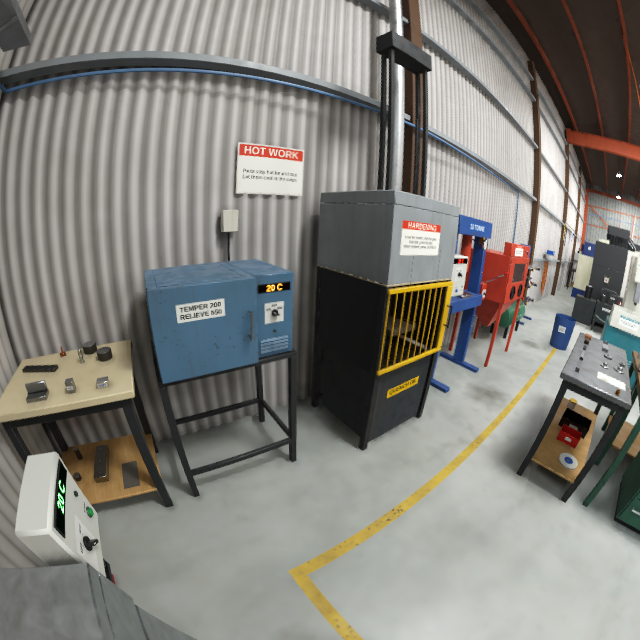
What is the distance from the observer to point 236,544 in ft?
4.002

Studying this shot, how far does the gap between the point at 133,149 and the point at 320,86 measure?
1.351 meters

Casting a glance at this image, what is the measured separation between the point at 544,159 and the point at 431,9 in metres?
4.986

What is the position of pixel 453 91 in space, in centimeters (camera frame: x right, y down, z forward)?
(163.5, -279.8, 252.7)

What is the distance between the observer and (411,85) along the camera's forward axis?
2.032 m

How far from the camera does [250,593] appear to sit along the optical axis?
0.947 meters

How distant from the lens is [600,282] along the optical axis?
15.938ft

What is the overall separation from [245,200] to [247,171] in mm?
197

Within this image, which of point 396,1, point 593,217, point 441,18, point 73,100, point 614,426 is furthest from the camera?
point 593,217

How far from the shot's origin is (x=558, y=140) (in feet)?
17.794

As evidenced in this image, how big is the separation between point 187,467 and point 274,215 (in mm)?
1709

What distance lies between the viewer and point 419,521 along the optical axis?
4.587ft

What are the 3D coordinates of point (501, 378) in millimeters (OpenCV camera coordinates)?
(2201, 710, 3014)

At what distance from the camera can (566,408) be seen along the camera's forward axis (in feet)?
6.194

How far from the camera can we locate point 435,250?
1.756 m

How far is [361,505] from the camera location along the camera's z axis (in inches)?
60.68

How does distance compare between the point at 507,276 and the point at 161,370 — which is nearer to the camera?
the point at 161,370

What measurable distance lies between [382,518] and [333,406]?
1.058 metres

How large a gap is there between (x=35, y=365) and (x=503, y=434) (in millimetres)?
3463

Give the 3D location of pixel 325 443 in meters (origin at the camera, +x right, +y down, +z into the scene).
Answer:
(0.042, 0.941, 2.084)

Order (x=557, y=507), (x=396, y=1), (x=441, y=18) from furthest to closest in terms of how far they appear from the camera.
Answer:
(x=441, y=18) → (x=396, y=1) → (x=557, y=507)

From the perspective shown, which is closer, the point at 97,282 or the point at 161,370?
the point at 161,370

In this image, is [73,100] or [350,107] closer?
[73,100]
